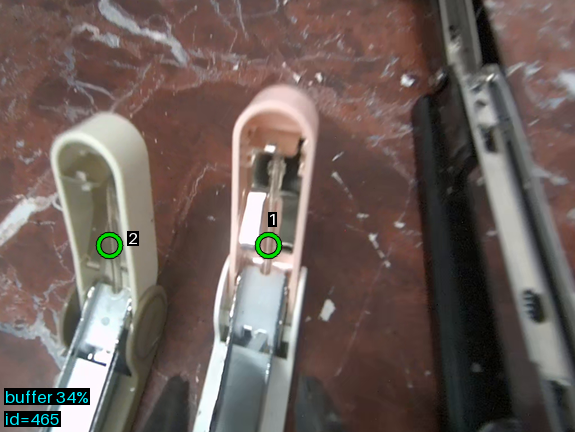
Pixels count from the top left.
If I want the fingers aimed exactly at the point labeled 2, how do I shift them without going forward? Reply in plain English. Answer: To face the point labeled 2 head-on, the hand should translate 4.1 cm left and 1.2 cm up.
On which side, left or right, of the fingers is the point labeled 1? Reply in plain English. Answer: Aligning the TCP with the point labeled 1 requires a shift to the right.
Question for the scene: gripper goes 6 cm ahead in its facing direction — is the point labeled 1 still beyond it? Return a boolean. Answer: False
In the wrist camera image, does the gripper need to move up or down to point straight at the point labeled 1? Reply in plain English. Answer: In my own camera frame, to point at the point labeled 1 I have to go up.
